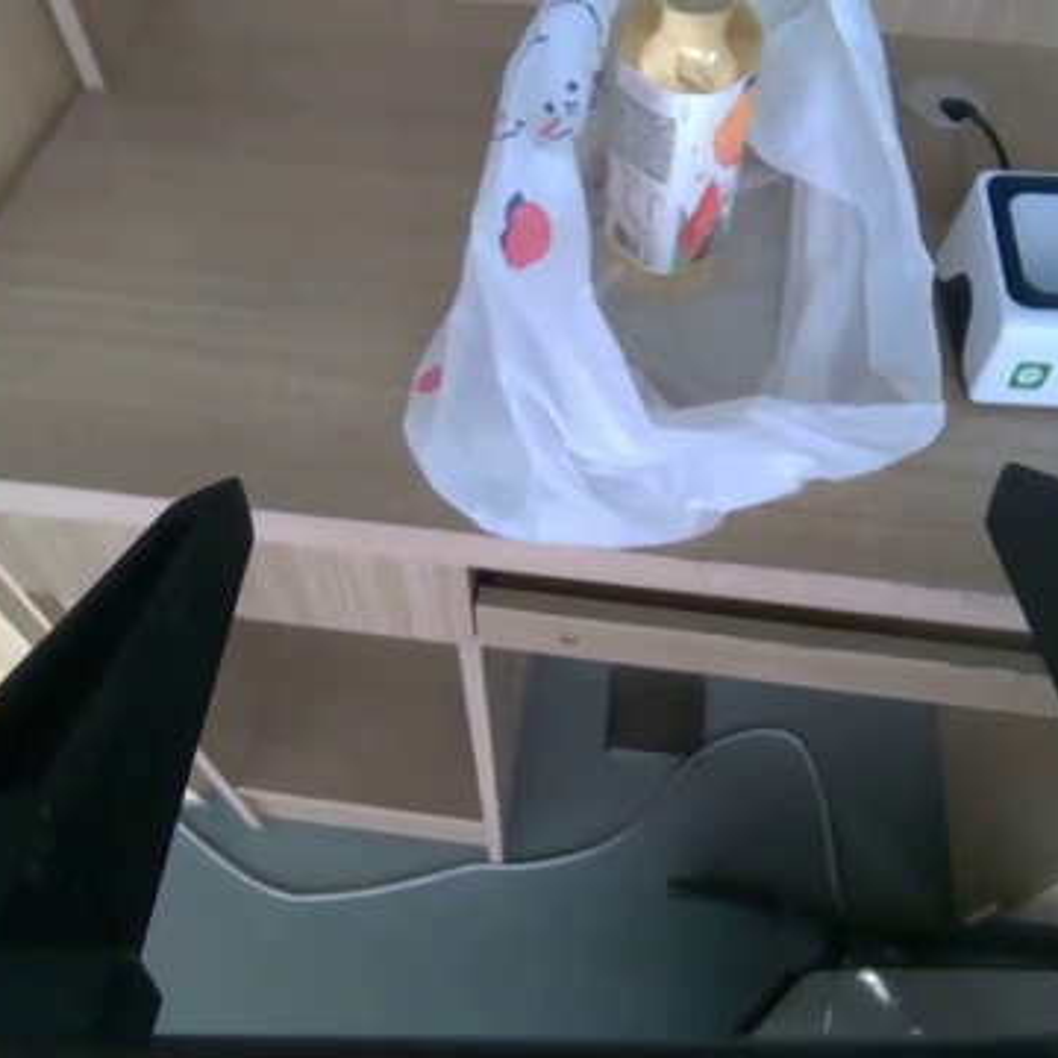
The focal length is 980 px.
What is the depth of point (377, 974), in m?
1.042
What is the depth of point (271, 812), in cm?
110.0
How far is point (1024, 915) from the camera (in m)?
0.944
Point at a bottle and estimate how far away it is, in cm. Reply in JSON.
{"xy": [686, 63], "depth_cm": 45.8}
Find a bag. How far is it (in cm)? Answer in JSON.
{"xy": [627, 409], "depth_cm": 36.8}
